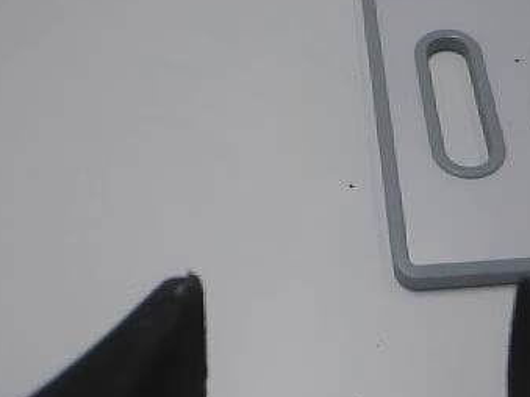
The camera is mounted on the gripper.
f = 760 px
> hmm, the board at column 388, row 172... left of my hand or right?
right
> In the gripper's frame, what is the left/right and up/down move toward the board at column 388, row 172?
right 0.8 inches, then down 3.6 inches
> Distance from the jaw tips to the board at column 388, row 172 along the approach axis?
10.8 inches
